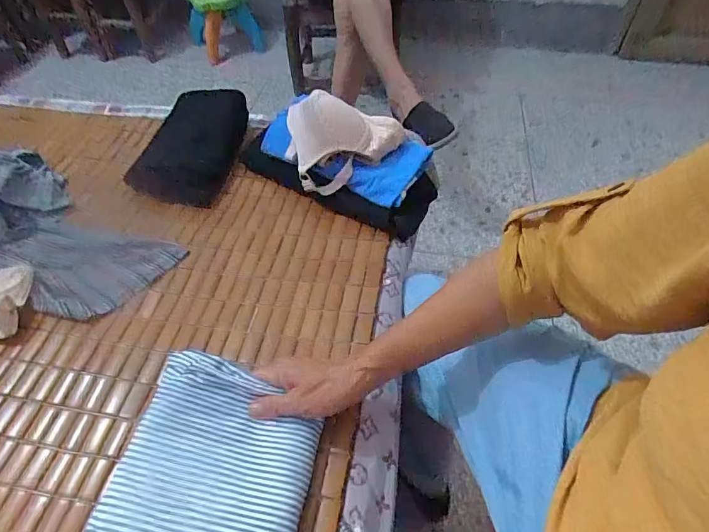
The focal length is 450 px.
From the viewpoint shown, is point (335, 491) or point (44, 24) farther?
point (44, 24)

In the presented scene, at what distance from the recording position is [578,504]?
31.9 cm

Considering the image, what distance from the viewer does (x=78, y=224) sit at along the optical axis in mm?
693

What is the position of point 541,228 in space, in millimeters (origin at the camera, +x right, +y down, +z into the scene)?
(160, -32, 378)

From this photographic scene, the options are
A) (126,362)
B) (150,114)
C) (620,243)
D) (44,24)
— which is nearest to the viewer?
(620,243)

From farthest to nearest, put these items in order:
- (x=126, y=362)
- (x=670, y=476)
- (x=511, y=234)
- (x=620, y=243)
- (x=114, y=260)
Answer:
1. (x=114, y=260)
2. (x=126, y=362)
3. (x=511, y=234)
4. (x=620, y=243)
5. (x=670, y=476)

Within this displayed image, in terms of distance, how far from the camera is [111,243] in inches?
25.02

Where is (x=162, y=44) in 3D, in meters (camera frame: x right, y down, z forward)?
(-0.870, -1.004, 2.040)

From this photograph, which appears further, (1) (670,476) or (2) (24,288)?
(2) (24,288)

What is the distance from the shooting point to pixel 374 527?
0.426 meters

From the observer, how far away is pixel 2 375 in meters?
0.529

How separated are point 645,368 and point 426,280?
282 mm

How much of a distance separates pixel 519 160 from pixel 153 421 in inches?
55.35

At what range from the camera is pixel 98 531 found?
0.351 m

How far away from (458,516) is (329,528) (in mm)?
480

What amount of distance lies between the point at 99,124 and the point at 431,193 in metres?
0.620

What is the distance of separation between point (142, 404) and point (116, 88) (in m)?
2.216

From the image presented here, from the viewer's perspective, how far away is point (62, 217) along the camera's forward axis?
2.259 ft

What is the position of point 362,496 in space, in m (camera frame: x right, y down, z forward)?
(0.008, 0.225, 0.436)

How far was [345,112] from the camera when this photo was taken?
2.199 feet

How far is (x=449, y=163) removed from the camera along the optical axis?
135.5cm

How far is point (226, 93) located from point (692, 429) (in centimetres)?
78.1

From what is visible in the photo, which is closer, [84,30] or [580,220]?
[580,220]
